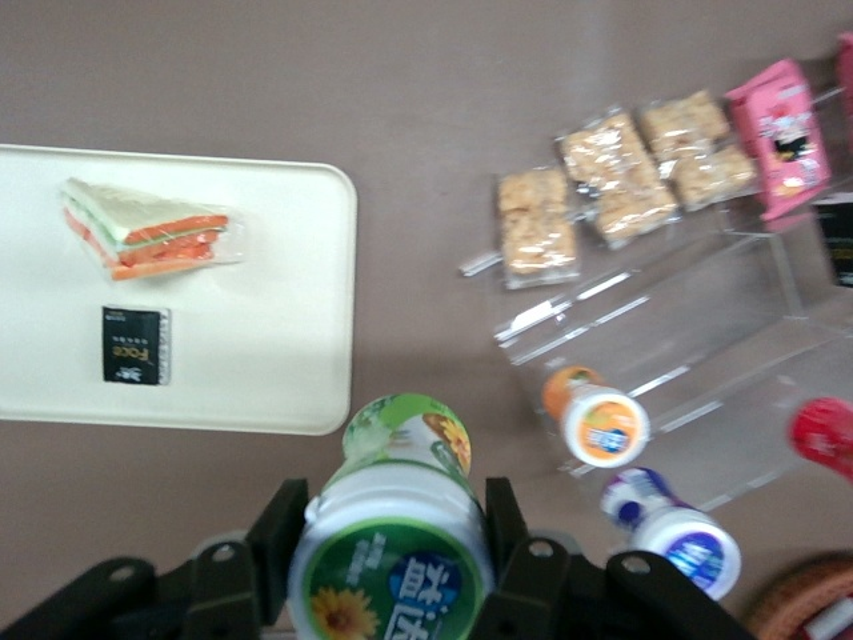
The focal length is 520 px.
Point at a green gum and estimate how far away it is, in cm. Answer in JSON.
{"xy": [395, 535], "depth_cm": 12.6}
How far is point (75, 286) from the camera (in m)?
0.50
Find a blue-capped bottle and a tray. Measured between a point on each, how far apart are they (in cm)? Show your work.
Blue-capped bottle: pixel (673, 535), depth ≈ 30.3 cm
Tray: pixel (267, 359), depth ≈ 51.6 cm
Gap in the image plane ≈ 32.2 cm
Depth gap = 51.6 - 30.3 = 21.3 cm
Straight-line distance = sqrt(gap in the image plane^2 + depth gap^2) = sqrt(32.2^2 + 21.3^2) = 38.6 cm
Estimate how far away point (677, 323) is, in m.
0.52
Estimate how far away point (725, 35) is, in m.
0.48
